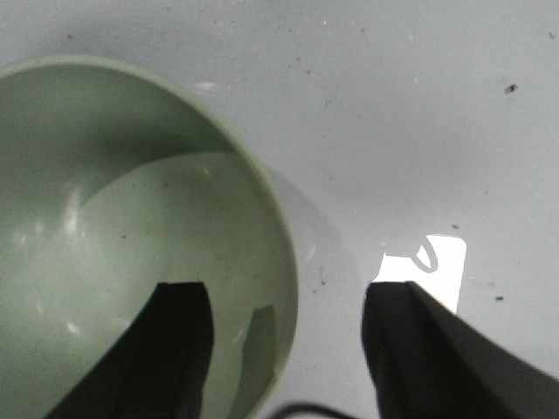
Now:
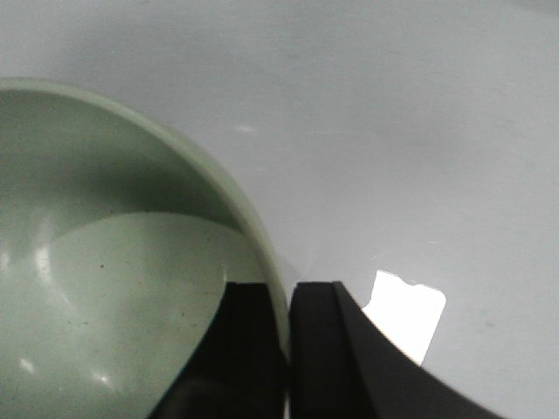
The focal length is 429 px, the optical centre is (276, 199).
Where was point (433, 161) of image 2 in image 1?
[241, 117]
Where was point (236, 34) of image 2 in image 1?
[14, 25]
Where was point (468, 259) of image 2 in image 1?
[302, 212]
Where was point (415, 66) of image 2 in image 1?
[197, 18]
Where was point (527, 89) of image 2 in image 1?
[316, 17]
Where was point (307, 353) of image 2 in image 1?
on the gripper
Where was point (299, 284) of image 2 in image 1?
on the gripper
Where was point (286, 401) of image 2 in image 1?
on the gripper
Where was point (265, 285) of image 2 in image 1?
on the gripper
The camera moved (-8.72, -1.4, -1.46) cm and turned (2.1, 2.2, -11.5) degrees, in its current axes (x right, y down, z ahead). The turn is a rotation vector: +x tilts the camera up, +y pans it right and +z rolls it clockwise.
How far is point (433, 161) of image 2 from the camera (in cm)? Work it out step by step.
Match in image 1: (241, 117)
Lens distortion: small
Corrected for the turn = (241, 117) rotated by (-2.1, -2.2, 11.5) degrees = (240, 126)
Parallax in x = 240 − 433 = -193 px
Pixels from centre = 240 − 276 = -36 px
Depth = (focal length × move right − pixels from centre × move ahead) / parallax = (429 × (-8.72) − (-36) × (-1.46)) / (-193) = (-3740.88 − 52.56) / (-193) = -3793.44 / (-193) = 19.7 cm
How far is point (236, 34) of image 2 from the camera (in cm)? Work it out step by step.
Match in image 1: (14, 25)
Lens distortion: small
Corrected for the turn = (14, 25) rotated by (-2.1, -2.2, 11.5) degrees = (35, -11)
Parallax in x = 35 − 236 = -201 px
Pixels from centre = 35 − 276 = -241 px
Depth = (focal length × move right − pixels from centre × move ahead) / parallax = (429 × (-8.72) − (-241) × (-1.46)) / (-201) = (-3740.88 − 351.86) / (-201) = -4092.74 / (-201) = 20.4 cm
